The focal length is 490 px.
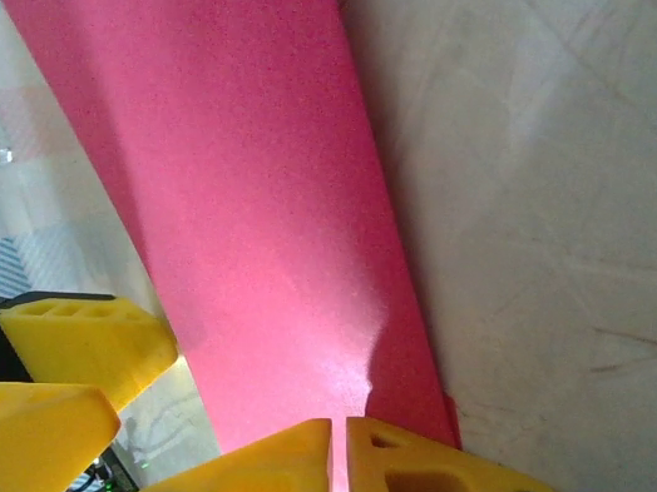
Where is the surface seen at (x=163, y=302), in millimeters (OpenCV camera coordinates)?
(-50, 17, 149)

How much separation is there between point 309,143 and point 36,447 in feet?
0.33

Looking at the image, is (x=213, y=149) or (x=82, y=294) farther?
(x=82, y=294)

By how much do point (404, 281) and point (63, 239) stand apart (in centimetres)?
27.6

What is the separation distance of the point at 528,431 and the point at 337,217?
0.04m

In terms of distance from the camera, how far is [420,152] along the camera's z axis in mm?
62

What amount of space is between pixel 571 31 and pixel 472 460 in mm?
58

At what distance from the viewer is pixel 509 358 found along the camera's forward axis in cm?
6.1

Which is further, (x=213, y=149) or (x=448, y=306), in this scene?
(x=213, y=149)

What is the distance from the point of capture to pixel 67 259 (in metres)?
0.30

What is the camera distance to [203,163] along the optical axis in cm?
10.1

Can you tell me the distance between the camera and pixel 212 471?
7.0 centimetres

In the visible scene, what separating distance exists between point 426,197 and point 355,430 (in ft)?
0.14

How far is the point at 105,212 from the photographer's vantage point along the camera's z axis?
0.630ft

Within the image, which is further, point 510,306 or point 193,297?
point 193,297

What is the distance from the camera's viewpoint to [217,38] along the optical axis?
8.2cm

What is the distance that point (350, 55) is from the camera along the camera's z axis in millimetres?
65

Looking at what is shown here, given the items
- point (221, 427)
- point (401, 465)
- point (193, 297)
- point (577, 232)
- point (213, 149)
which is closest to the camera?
point (577, 232)

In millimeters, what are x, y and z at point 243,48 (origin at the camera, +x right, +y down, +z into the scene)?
(-13, -31, 78)

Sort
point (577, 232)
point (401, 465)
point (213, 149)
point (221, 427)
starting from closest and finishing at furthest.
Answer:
point (577, 232)
point (401, 465)
point (213, 149)
point (221, 427)

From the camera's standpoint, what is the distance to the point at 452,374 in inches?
2.77

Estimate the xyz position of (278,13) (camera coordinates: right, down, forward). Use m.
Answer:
(-0.007, -0.033, 0.070)

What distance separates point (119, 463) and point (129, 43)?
435mm
